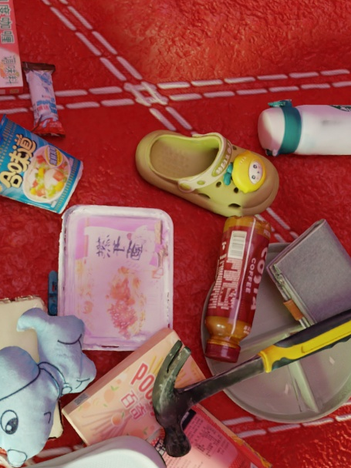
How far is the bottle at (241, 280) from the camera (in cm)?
85.5
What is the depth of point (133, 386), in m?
0.796
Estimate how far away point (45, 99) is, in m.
0.884
